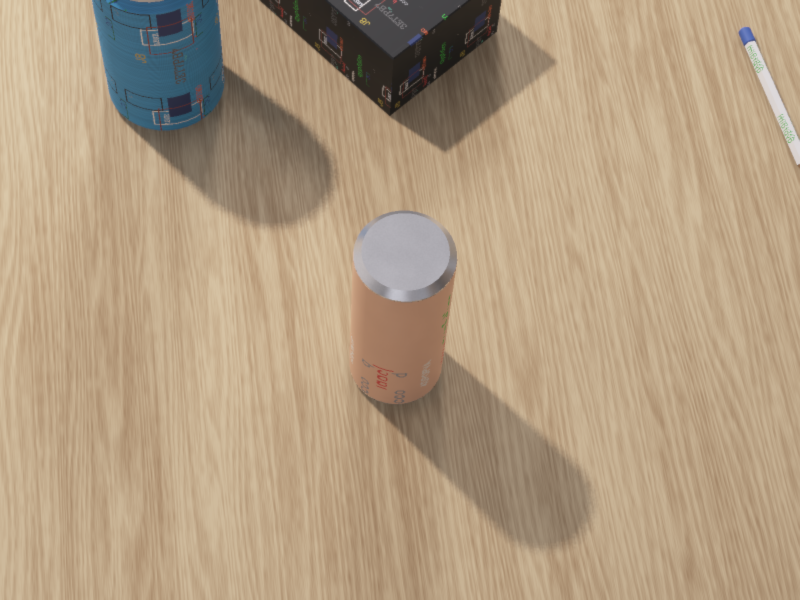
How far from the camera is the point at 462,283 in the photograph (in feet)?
3.38

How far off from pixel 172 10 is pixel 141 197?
13.4cm

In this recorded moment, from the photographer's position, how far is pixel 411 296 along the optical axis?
0.88 meters

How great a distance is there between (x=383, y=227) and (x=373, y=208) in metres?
0.16

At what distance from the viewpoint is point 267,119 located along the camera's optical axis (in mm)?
1077

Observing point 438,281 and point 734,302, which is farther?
point 734,302

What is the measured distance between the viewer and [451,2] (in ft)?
3.44

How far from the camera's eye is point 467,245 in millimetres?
1041

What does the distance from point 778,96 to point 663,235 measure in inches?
4.92

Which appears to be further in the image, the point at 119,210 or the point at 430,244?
the point at 119,210

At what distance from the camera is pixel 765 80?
1.10 meters

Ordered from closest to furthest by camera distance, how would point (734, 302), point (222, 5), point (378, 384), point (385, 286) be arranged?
point (385, 286), point (378, 384), point (734, 302), point (222, 5)

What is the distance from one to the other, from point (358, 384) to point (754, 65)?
1.106 feet

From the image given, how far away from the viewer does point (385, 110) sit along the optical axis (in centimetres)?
108.0

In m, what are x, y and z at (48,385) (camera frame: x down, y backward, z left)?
(0.048, -0.988, 0.199)

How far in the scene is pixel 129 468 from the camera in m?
0.97

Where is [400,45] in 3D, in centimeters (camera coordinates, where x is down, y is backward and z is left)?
(-15.1, -103.2, 0.0)

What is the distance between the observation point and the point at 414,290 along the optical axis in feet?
2.87

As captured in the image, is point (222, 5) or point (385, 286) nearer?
point (385, 286)

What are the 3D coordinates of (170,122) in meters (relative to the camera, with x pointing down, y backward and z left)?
(-0.107, -1.056, 0.139)

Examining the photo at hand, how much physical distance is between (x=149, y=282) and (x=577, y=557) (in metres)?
0.29

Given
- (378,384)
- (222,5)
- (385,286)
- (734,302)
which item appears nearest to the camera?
(385,286)

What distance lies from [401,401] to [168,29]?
0.806 feet
